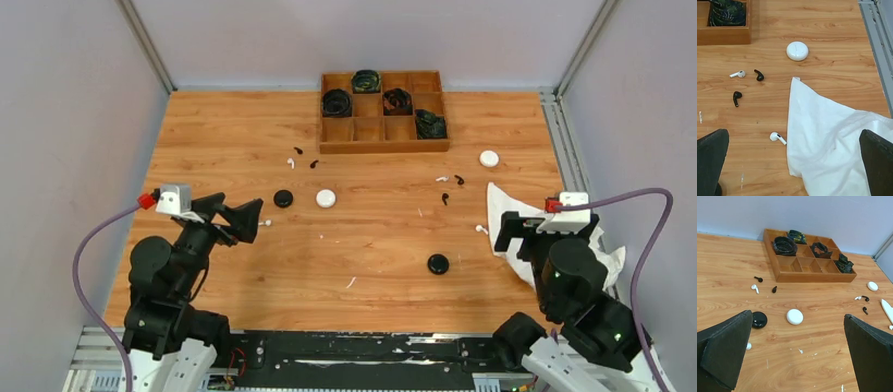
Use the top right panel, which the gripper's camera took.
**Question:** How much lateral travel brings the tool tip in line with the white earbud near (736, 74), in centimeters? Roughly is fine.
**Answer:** 13 cm left

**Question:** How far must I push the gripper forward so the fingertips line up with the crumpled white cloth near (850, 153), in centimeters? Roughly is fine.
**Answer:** 9 cm

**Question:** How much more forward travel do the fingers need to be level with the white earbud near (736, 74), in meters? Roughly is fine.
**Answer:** 0.27 m

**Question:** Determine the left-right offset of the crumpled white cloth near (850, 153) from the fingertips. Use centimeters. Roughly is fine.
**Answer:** 8 cm right

